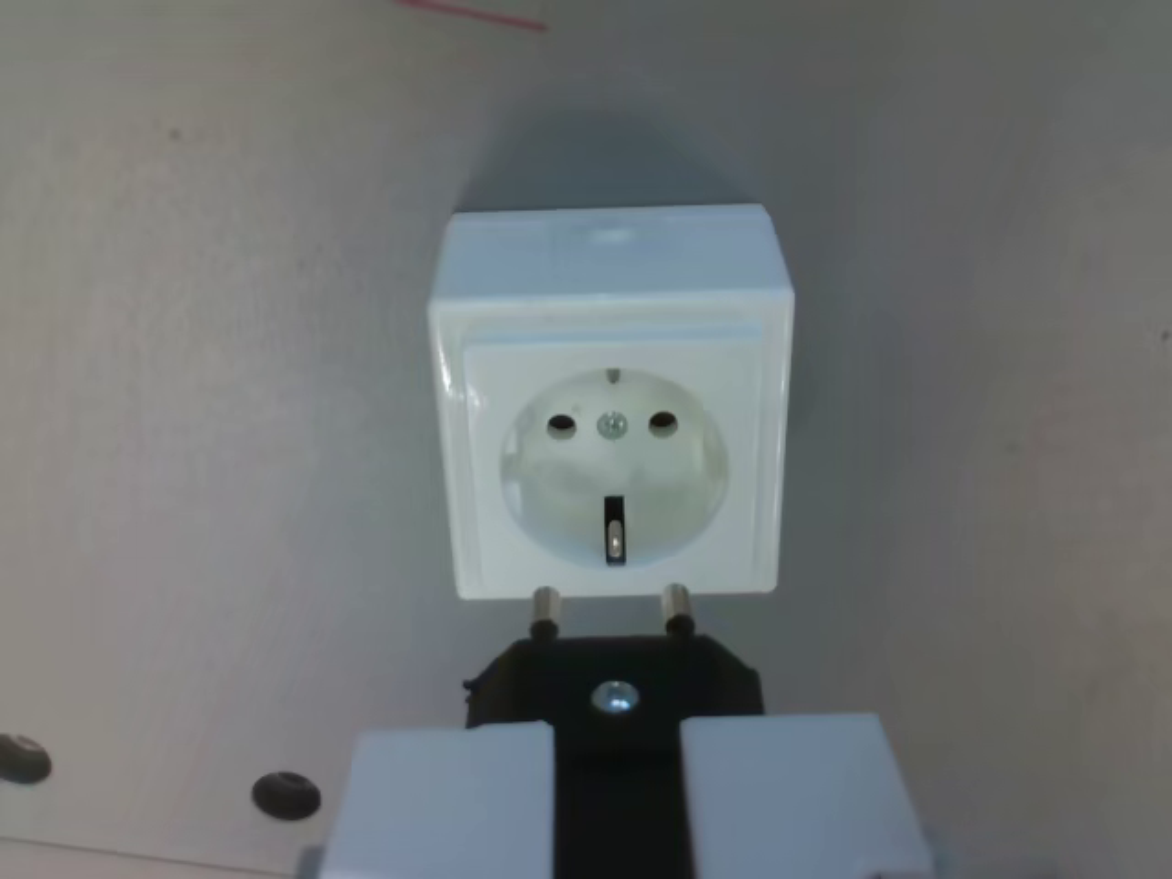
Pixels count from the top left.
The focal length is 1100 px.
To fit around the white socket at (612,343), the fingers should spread 5.9 cm.
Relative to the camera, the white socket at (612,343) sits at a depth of 18.4 cm.
